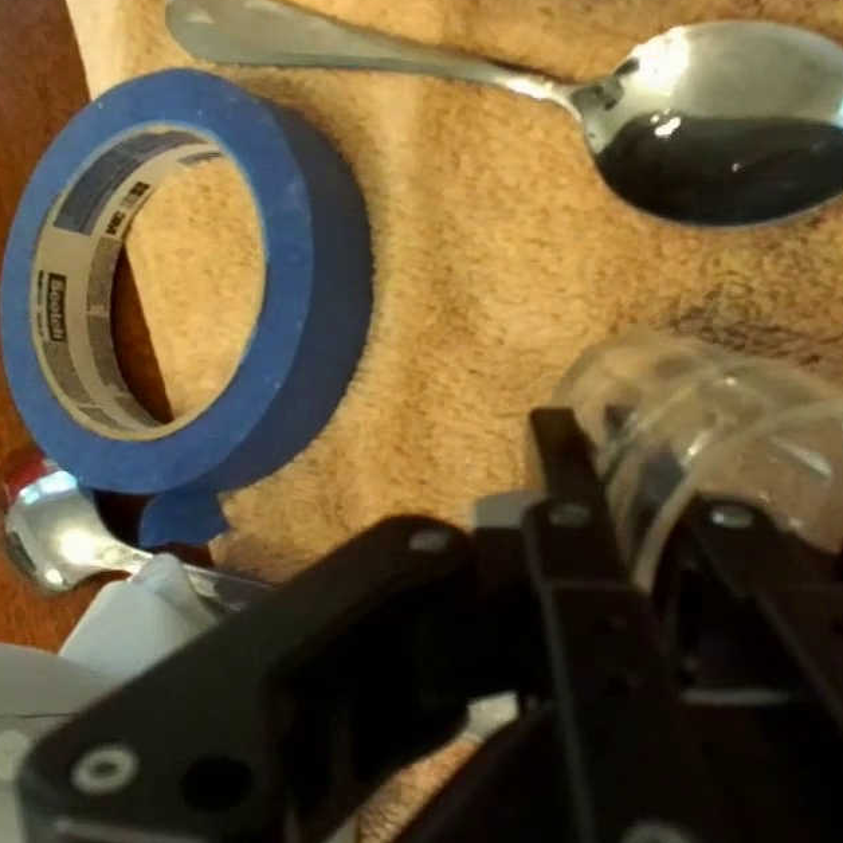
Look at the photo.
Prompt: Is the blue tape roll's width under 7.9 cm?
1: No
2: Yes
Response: 1

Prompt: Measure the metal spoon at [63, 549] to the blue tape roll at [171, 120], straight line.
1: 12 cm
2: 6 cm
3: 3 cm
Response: 1

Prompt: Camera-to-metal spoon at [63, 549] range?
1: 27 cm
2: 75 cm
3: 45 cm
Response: 1

